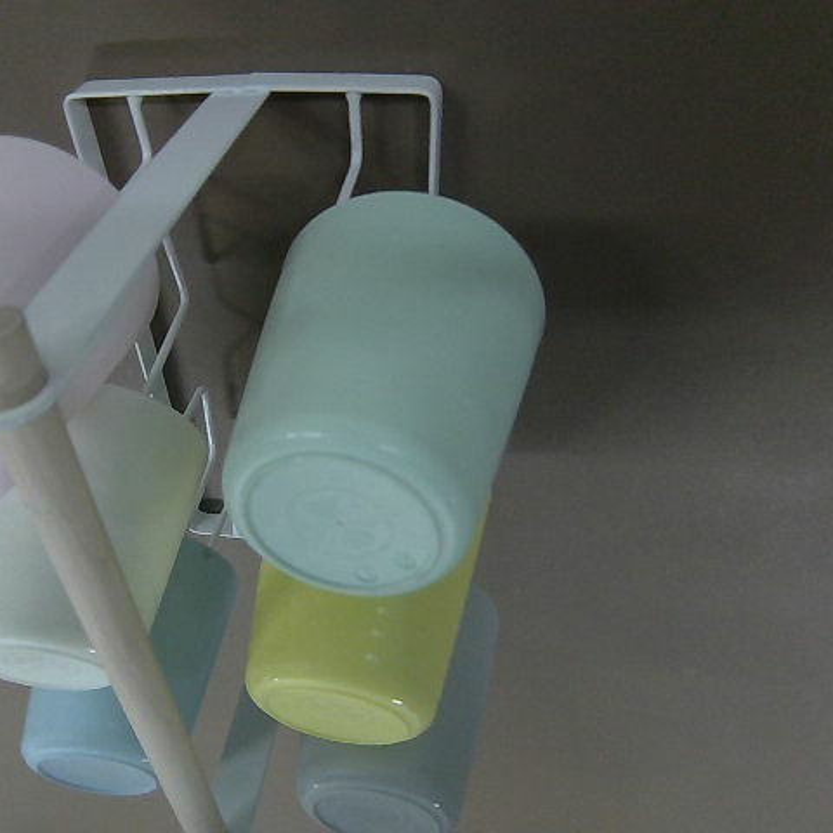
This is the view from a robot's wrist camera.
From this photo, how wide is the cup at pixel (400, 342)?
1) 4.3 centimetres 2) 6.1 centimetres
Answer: 2) 6.1 centimetres
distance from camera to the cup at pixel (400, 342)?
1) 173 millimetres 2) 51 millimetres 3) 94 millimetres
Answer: 1) 173 millimetres
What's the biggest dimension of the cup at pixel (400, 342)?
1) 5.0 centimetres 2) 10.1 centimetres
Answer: 2) 10.1 centimetres
